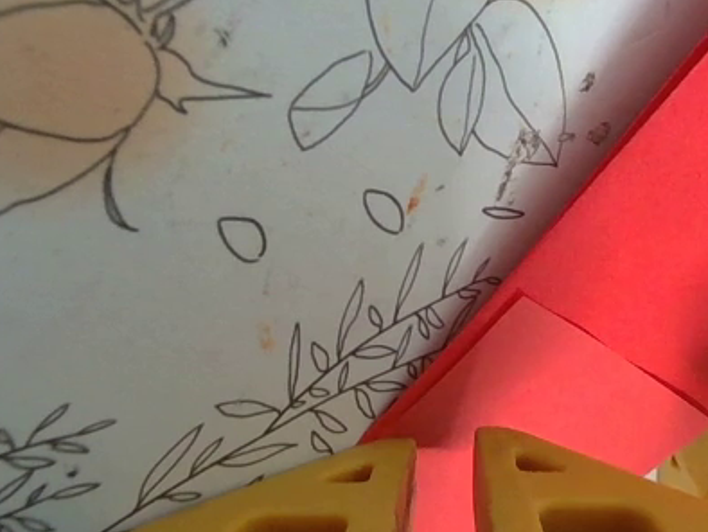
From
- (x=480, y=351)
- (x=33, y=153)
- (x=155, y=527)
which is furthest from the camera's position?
(x=480, y=351)

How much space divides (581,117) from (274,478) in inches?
2.18

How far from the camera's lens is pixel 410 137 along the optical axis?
6.9cm

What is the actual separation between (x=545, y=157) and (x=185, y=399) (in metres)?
0.049

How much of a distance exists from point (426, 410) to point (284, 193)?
4.1 cm

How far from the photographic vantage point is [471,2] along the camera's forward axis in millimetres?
65

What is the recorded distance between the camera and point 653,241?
0.101 meters

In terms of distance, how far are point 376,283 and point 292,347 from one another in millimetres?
11

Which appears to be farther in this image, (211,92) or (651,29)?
(651,29)

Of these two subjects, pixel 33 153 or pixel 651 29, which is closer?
pixel 33 153

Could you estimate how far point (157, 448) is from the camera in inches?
2.76

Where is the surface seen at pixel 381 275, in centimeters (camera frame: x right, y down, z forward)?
(0.3, 0.1, 7.7)

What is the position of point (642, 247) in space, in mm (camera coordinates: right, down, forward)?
(42, -3, 100)

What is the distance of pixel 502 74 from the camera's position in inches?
2.84

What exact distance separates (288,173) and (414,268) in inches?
0.87

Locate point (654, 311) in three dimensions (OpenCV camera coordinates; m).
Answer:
(0.049, 0.007, 0.111)

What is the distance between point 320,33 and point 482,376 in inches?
2.13

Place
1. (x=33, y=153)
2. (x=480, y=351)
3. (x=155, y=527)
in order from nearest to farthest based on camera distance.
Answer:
(x=33, y=153) < (x=155, y=527) < (x=480, y=351)

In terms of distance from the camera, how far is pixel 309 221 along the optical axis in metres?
0.067

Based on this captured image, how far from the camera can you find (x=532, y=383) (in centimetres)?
10.2

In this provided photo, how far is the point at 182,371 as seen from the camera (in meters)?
0.067

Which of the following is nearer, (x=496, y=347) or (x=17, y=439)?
(x=17, y=439)

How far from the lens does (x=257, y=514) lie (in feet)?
0.245
